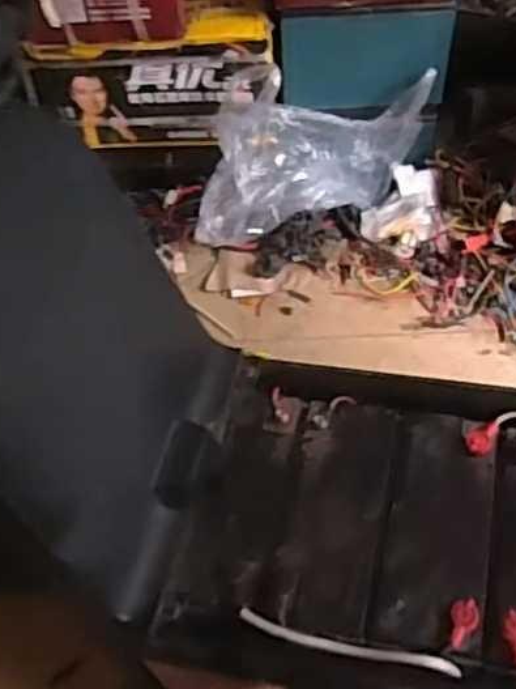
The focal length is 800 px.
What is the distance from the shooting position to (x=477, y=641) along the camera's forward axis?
52.7 cm

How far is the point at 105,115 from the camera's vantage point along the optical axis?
1127 millimetres

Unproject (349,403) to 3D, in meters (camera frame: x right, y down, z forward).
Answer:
(0.074, 0.046, 0.642)

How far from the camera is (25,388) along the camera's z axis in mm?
472

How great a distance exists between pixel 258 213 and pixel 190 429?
546 mm

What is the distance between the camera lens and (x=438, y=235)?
3.758 feet

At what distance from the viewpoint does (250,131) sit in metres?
1.06

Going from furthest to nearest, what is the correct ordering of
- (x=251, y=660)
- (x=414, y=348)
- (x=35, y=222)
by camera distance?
(x=414, y=348) > (x=251, y=660) > (x=35, y=222)

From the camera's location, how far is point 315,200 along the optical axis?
1099mm

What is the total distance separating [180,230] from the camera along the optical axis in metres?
1.18

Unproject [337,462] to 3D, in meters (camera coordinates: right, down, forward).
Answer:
(0.061, 0.088, 0.610)

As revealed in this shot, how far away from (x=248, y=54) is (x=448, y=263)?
399 mm

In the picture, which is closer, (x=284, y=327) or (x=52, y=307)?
(x=52, y=307)

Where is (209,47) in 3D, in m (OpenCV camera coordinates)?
(-0.063, -0.386, 1.023)

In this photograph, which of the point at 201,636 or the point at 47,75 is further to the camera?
the point at 47,75

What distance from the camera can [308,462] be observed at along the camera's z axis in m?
0.61

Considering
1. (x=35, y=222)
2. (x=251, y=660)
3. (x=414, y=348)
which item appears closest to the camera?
(x=35, y=222)

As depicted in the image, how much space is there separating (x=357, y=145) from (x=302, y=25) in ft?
0.59

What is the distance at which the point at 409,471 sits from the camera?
0.60m

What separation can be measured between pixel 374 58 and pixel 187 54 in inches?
9.71

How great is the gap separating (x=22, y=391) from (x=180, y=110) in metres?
0.74

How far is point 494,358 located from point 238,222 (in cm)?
39.2

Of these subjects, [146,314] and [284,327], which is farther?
[284,327]
